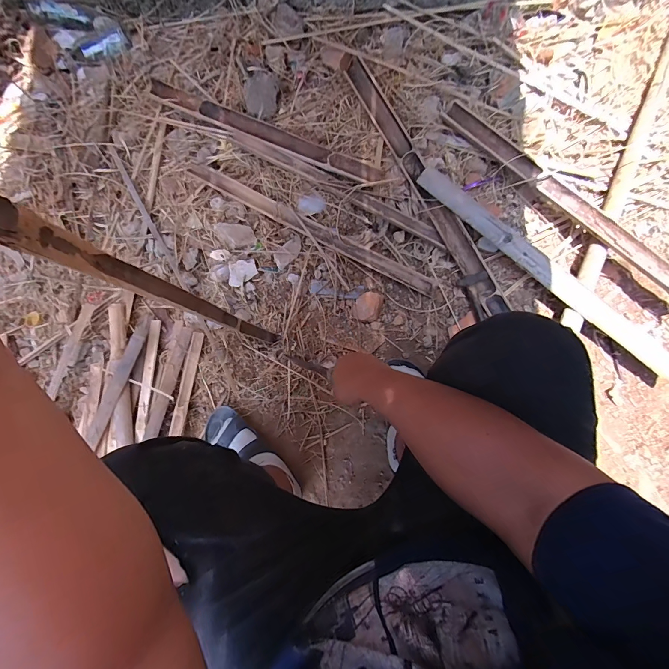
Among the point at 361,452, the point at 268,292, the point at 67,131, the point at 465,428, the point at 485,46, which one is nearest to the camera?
the point at 465,428

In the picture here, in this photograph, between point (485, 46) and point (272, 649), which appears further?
point (485, 46)

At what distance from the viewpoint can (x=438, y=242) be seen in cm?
87.0

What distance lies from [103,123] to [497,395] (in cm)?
123.6

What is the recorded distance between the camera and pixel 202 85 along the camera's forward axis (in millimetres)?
971

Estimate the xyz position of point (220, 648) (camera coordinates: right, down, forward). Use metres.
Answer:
(-0.108, 0.296, 0.316)

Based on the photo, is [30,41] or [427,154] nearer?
[427,154]

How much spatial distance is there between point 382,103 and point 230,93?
43.8 centimetres

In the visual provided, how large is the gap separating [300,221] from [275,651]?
0.793 m

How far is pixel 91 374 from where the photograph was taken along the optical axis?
77.9 centimetres

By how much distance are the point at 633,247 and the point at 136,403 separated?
123.0cm

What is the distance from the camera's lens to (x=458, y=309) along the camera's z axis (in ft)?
2.730

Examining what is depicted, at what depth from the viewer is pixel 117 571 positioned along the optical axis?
0.612 ft

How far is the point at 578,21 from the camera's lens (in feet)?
3.782

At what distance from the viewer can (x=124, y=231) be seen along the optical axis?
881 millimetres

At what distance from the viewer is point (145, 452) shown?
347 mm

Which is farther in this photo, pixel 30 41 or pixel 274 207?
pixel 30 41

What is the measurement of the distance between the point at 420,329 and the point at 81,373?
82.3cm

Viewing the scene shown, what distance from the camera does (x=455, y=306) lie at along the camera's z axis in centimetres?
83.4

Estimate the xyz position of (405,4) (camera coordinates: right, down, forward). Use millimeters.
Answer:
(237, -1103, 1115)

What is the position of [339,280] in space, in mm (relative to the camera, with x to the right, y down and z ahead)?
(13, -135, 832)

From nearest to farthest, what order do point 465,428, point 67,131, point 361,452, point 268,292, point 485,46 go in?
point 465,428, point 361,452, point 268,292, point 67,131, point 485,46

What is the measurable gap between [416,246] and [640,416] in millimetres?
693
